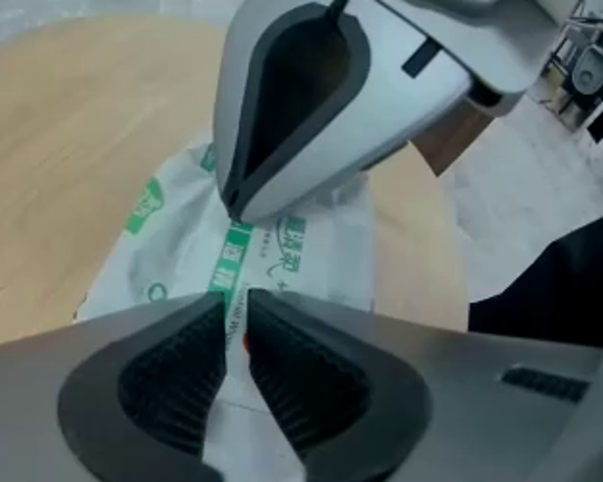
What's the depth of point [326, 6] in this frame? Answer in meters.
0.091

how far away is point [27, 195] from the camera in this shot
Answer in meters.
0.127

Which would the camera see as farther away: point [465, 166] or point [324, 91]?
point [465, 166]

Where along the depth axis is point [363, 85], counting from the camera? Answer in meters.
0.099

What's the camera's distance to point [301, 45]? Answer in meters.
0.106

Need depth of point [262, 97] from the camera. Answer in meters.
0.113

Between point [301, 45] and point [326, 6], how far is it? Answer in meters.
0.020

Please give distance of point [324, 91] from point [262, 97]. Answer in meters.
0.029

